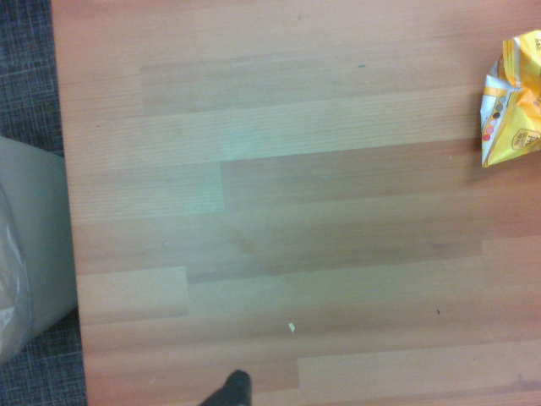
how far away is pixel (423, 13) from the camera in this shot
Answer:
About 16.7 inches.
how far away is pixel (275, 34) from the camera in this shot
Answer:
About 16.8 inches.
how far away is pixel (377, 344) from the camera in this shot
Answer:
About 16.8 inches.
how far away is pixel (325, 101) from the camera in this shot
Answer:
About 16.8 inches.
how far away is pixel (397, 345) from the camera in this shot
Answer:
About 16.8 inches.
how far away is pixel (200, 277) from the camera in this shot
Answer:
About 16.9 inches.
